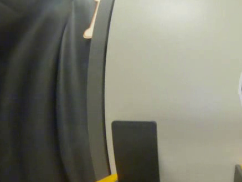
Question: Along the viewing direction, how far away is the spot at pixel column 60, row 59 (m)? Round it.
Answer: 0.80

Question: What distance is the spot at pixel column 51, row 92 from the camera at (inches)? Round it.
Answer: 30

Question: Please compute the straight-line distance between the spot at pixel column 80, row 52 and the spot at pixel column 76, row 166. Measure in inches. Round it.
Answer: 21

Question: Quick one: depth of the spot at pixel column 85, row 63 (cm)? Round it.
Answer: 76

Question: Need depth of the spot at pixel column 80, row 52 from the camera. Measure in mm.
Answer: 777

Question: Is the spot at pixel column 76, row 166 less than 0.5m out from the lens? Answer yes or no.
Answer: no

